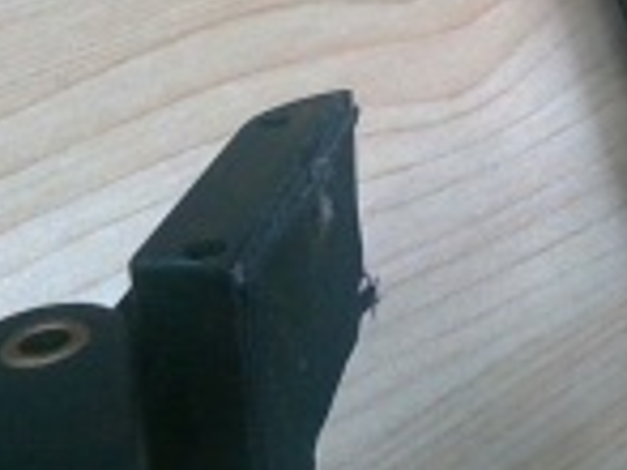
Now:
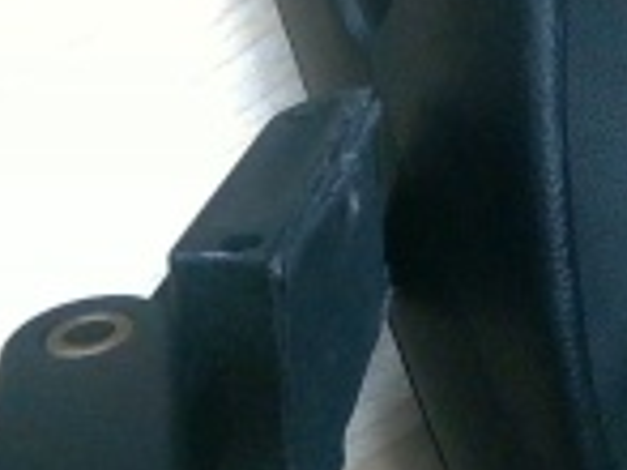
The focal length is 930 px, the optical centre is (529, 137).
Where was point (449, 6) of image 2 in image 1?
out of view
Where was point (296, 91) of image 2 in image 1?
out of view
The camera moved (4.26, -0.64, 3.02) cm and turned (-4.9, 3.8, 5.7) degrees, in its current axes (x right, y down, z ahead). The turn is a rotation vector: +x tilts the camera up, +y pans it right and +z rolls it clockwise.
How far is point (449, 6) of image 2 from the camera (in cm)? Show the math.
In image 1: out of view, so can't triangulate
Estimated depth ≈ 8.5 cm
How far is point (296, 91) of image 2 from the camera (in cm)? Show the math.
In image 1: out of view, so can't triangulate
Estimated depth ≈ 14.1 cm
